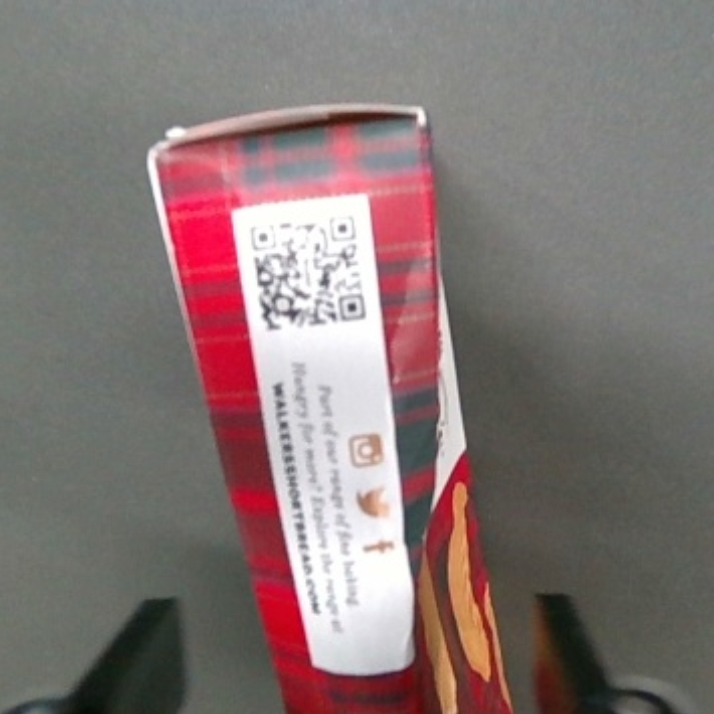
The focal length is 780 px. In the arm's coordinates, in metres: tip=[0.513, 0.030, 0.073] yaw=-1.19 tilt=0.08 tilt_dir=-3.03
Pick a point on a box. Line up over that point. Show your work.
Box: at (332, 455)
Spot straight below the gripper: (350, 614)
Gap right in the image ~ 0.003 m
Gap up in the image ~ 0.050 m
Image right, in the arm's axes = (cos(yaw), sin(yaw)) = (cos(-1.19), sin(-1.19)) = (0.372, -0.928)
Image up, in the arm's axes = (-sin(yaw), cos(yaw)) = (0.928, 0.372)
Move = gap right * image right + gap up * image up = 0.003 * (0.372, -0.928) + 0.050 * (0.928, 0.372) = (0.048, 0.016) m
Target = tip + move = (0.513, 0.030) + (0.048, 0.016) = (0.561, 0.046) m
Length of the move = sqrt(0.048**2 + 0.016**2) = 0.051 m
Lined up already (within 0.02 m)? 0.051 >= 0.02, so no
